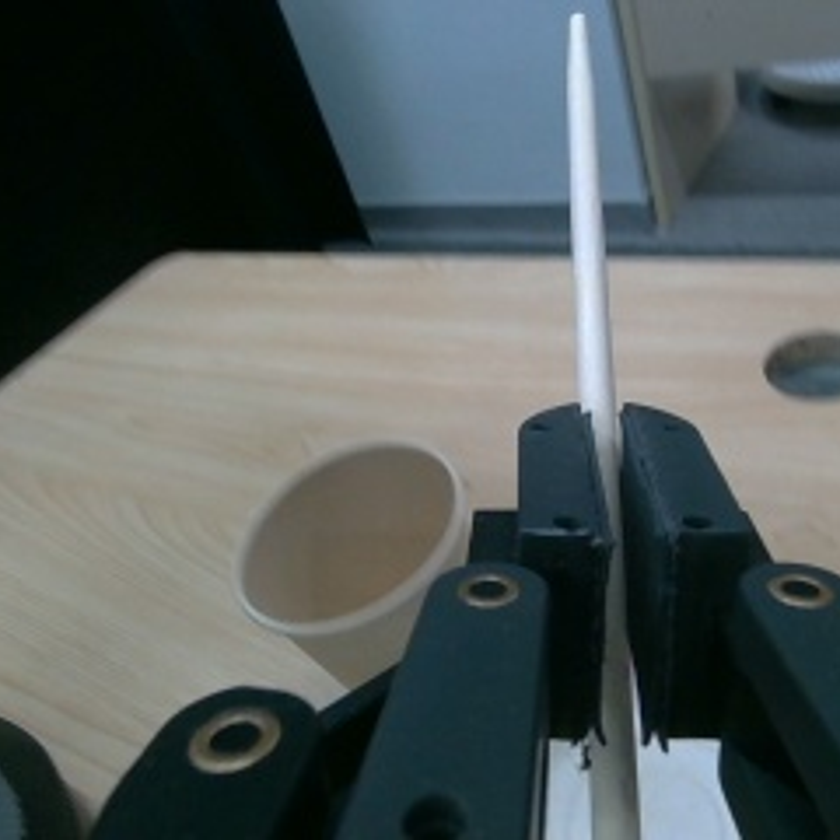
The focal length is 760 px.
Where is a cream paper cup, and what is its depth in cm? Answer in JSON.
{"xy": [355, 537], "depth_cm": 26.8}
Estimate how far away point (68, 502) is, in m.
0.427
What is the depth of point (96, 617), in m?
0.352
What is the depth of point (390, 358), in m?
0.450
